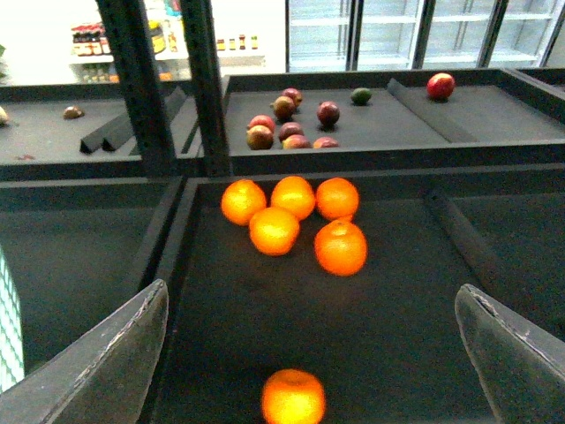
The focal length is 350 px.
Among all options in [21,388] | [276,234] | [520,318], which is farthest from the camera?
[276,234]

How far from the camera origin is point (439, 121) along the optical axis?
3.782 ft

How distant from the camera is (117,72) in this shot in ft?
2.291

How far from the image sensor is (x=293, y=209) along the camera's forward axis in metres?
0.728

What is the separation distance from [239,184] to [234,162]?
15.4 centimetres

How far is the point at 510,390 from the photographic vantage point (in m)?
0.080

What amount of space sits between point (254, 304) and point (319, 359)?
0.473 ft

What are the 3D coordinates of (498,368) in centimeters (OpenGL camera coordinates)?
(5.2, -3.6, -8.3)

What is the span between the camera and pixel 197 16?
64.7 centimetres

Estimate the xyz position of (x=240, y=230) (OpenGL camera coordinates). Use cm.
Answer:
(-9.0, -3.0, -74.7)

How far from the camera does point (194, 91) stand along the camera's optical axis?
0.732 metres

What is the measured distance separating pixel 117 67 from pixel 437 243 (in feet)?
2.384

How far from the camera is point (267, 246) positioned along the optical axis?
0.647 metres

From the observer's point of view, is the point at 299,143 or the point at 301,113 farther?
the point at 301,113

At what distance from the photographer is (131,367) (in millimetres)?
80

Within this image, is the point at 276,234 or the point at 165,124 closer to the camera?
the point at 276,234

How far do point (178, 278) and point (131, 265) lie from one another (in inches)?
3.48

